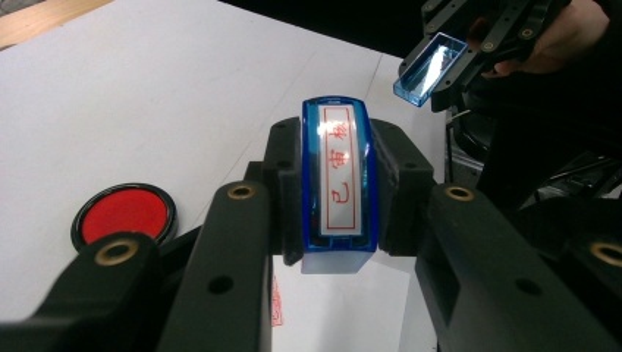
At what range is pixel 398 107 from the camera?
405mm

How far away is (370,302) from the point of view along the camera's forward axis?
0.235 meters

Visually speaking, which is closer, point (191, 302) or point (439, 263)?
point (191, 302)

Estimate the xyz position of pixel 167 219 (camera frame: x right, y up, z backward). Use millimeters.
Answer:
(-107, -32, -237)

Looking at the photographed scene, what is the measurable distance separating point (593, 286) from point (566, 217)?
33.3 cm

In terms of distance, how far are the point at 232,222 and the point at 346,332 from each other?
0.183 meters

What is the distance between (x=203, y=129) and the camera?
0.321 m

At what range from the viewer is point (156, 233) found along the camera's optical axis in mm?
228

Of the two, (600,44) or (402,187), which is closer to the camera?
(402,187)

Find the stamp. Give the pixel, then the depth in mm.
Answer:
(338,182), 97 mm

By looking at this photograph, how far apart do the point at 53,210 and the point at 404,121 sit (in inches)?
14.01

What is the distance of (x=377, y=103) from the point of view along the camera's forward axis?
403mm

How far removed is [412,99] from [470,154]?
2.238 ft

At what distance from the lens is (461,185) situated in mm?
83

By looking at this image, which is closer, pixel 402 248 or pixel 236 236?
pixel 236 236

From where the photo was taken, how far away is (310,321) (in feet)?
0.716

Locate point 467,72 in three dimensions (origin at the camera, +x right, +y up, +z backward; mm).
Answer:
(100, 66, -203)

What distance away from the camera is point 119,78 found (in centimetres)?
35.1
